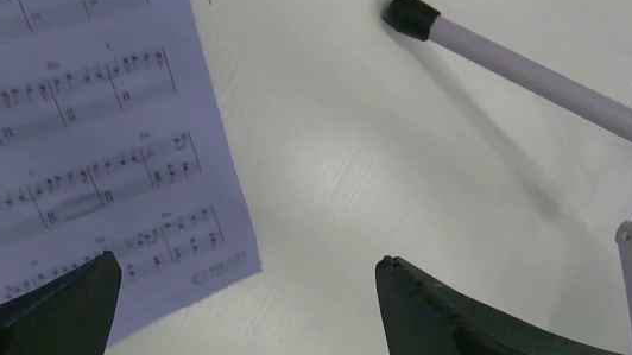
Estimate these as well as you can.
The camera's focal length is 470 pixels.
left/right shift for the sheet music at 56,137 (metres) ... left by 0.091
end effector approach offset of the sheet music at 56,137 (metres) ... 0.080
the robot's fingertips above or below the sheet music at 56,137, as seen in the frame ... below
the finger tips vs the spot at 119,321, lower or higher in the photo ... higher
